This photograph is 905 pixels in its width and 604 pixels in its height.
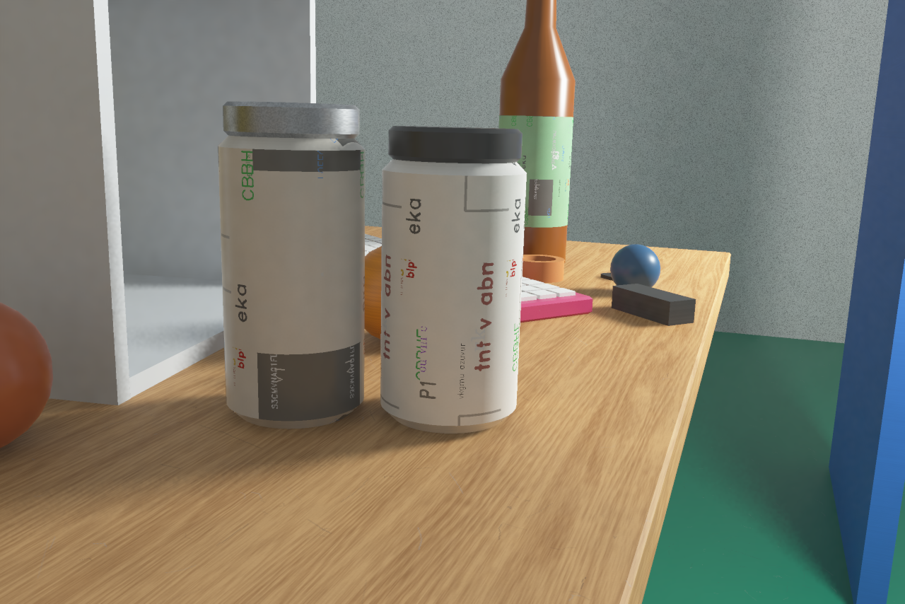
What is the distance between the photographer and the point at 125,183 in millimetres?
687

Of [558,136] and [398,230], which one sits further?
[558,136]

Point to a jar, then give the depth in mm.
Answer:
(293, 262), 371 mm

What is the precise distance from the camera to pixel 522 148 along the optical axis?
837 mm

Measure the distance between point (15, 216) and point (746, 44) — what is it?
346.2 centimetres

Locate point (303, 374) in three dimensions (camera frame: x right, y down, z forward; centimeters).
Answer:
(-6.8, 3.3, 38.3)

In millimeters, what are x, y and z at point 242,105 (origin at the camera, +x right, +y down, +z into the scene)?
(-91, -85, 364)

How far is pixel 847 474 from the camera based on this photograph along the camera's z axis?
1835mm

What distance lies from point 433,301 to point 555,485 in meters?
0.10

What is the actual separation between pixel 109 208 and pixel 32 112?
0.185 ft

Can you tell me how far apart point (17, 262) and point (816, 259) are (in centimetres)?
352.8

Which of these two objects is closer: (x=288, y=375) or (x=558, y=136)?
(x=288, y=375)

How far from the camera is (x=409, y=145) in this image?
0.37m

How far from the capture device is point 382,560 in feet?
0.91

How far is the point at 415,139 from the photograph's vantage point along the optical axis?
0.37m

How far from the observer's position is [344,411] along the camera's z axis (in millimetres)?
399

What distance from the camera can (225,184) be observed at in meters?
0.38
